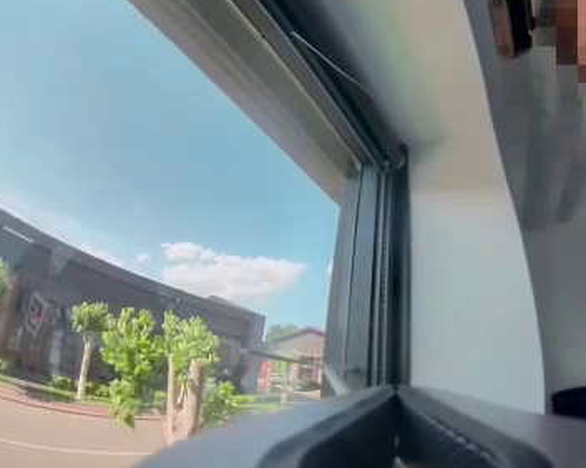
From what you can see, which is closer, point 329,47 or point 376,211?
point 329,47

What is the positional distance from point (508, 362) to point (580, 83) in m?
0.927

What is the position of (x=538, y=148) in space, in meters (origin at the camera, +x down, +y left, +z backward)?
(-0.394, -0.930, -0.671)

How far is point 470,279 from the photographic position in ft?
1.276

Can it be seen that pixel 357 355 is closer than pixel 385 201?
Yes

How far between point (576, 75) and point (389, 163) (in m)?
0.715

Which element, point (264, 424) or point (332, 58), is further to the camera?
point (332, 58)

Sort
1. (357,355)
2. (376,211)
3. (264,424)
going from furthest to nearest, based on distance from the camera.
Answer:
1. (376,211)
2. (357,355)
3. (264,424)

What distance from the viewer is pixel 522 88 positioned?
0.538m

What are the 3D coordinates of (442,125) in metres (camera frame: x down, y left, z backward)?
(-0.311, -0.378, -0.575)

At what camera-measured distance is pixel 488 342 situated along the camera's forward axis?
0.312 meters

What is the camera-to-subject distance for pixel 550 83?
1.543ft

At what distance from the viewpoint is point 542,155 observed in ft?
2.242

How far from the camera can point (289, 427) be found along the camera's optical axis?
68 mm

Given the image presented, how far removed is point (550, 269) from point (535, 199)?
0.414 metres

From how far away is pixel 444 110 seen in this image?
0.538 metres

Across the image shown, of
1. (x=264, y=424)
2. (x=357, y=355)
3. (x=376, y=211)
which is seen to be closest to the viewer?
(x=264, y=424)

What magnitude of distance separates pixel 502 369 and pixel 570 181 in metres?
1.161

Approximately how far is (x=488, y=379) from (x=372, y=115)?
59.5 centimetres

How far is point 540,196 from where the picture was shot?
856 mm

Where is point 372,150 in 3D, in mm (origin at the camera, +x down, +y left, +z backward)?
(-204, -179, -569)

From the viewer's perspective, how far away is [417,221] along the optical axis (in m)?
0.543

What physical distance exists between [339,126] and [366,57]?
17.2 cm
